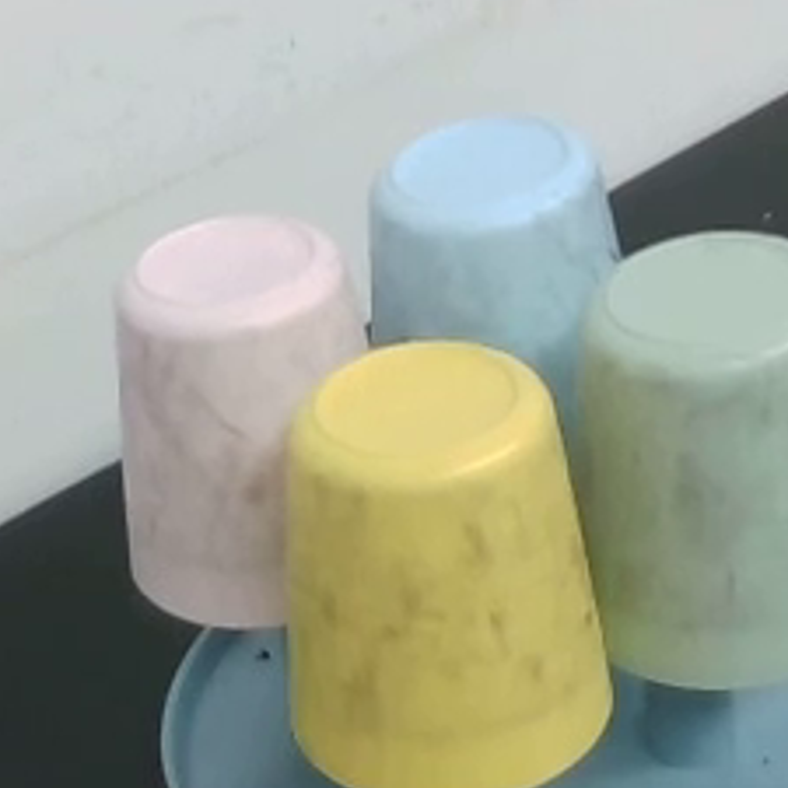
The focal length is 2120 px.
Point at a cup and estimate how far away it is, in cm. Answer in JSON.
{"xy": [236, 316], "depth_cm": 51.2}
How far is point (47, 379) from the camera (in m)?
0.699
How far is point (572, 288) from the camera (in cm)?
53.6
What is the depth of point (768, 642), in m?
0.513
